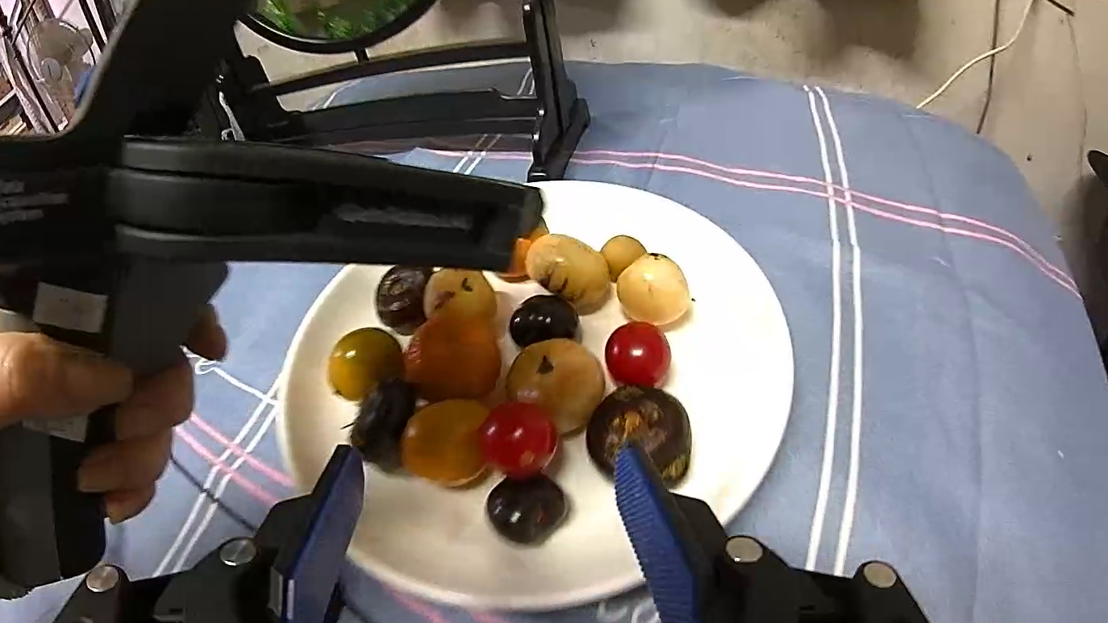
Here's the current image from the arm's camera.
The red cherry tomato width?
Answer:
About 3.0 cm
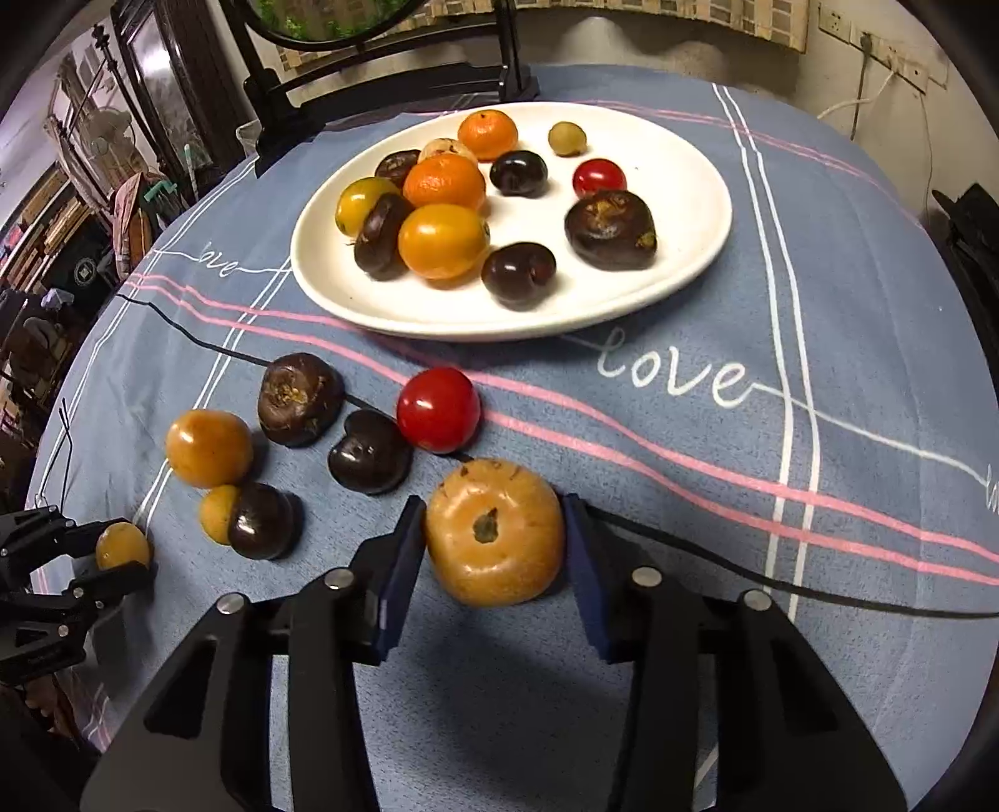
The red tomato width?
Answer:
About 3.0 cm
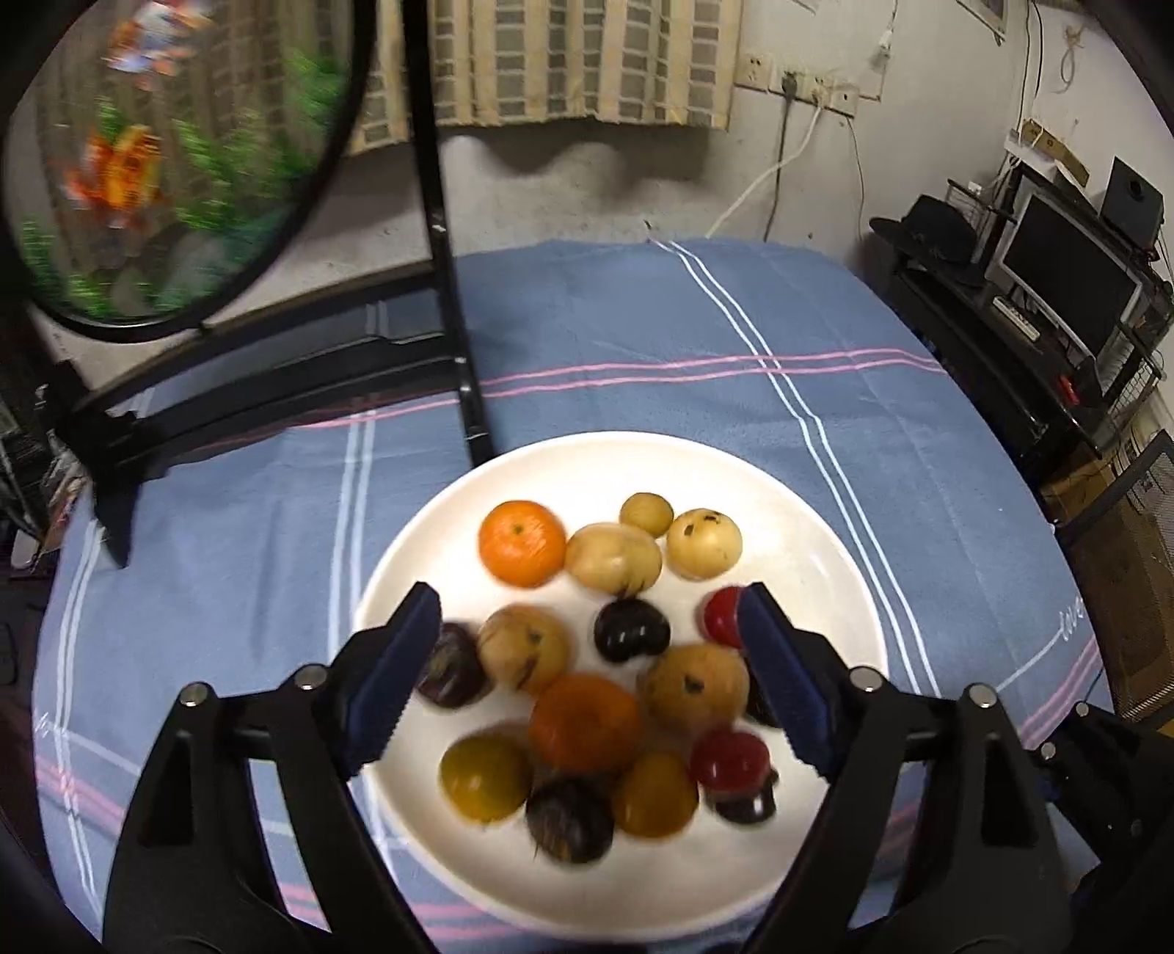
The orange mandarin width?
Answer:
About 4.3 cm
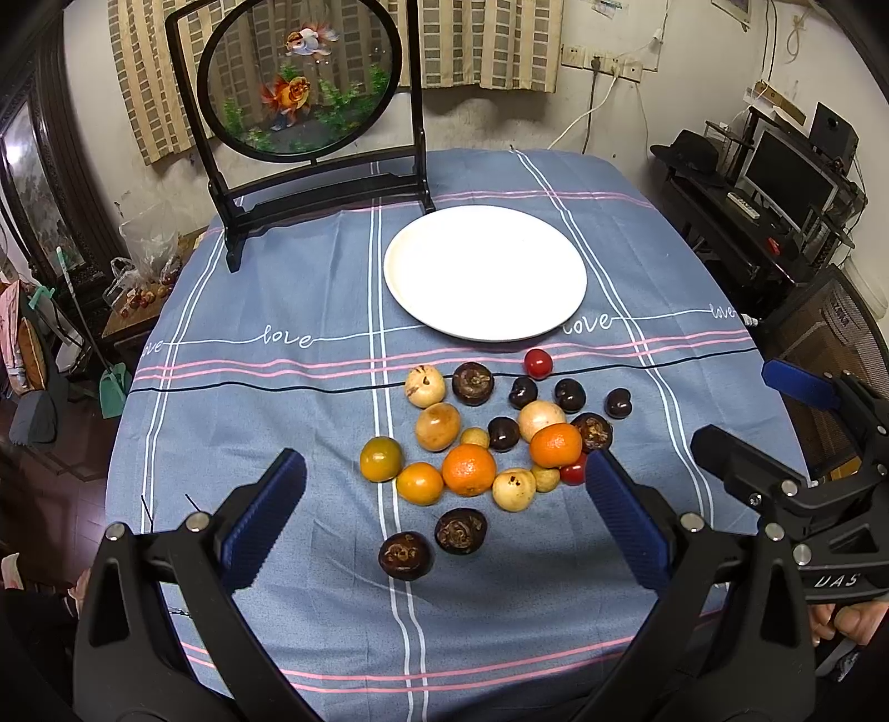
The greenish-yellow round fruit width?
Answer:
About 3.9 cm
